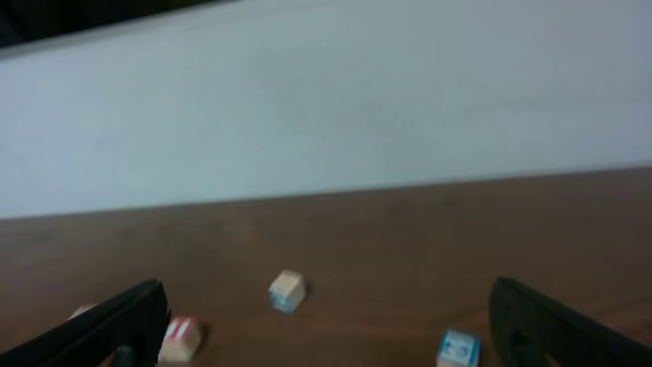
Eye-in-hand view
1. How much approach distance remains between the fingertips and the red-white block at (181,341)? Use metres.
About 0.176 m, forward only.
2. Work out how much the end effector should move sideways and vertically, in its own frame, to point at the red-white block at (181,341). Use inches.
It's 6.0 in to the left and 9.0 in down in the gripper's frame.
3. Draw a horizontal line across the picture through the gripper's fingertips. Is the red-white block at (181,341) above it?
No.
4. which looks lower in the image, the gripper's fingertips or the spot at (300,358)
In the image, the spot at (300,358) appears lower than the gripper's fingertips.
